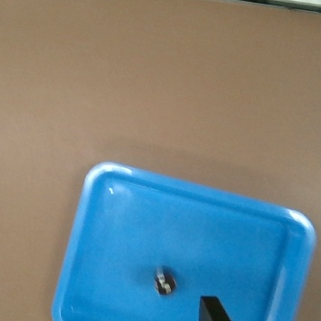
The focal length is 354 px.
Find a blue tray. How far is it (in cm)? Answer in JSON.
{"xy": [96, 195], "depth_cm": 53.3}
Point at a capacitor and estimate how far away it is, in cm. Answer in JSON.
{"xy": [165, 281], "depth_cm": 49.6}
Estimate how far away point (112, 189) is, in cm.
54.3
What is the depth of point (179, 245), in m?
0.534
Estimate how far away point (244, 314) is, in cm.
52.4
